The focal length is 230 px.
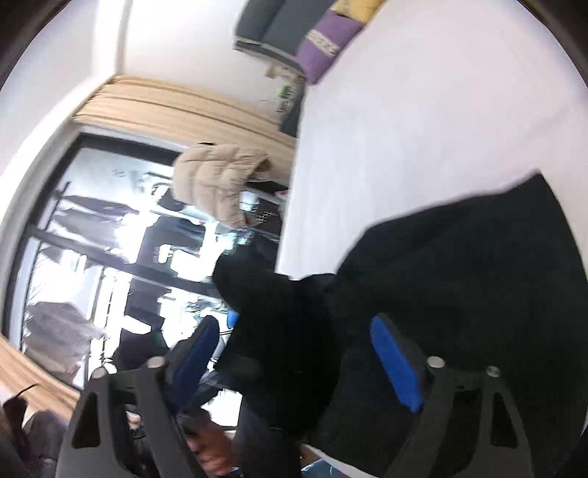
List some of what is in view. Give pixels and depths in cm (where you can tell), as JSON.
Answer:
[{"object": "pants", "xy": [459, 294]}, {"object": "bed", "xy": [404, 128], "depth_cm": 28.2}, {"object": "purple cushion", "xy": [326, 40]}, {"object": "window", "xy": [92, 239]}, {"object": "beige padded jacket", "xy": [217, 180], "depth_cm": 135.4}]

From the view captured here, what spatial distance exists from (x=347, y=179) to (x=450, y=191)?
23.5 cm

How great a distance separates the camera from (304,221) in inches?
21.81

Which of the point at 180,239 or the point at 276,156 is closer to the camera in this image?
the point at 276,156

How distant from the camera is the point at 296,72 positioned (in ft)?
5.209

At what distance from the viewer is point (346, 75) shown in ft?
1.871

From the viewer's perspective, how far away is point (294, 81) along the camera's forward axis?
1674 millimetres

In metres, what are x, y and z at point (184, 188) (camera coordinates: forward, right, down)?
(1.386, -0.761, -0.449)

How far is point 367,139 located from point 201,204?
1.311 metres

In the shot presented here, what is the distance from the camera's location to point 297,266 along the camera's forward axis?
20.32 inches

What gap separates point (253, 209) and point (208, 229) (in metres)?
1.450

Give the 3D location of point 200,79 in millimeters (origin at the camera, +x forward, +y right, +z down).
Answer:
(1693, -989, -1812)

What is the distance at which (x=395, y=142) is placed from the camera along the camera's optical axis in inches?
11.75

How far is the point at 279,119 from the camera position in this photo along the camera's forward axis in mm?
2011

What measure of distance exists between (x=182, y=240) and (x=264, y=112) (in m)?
1.934

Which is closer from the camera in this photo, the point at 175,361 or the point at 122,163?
the point at 175,361

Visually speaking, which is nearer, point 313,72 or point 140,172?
point 313,72

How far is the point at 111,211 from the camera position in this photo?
2299 mm
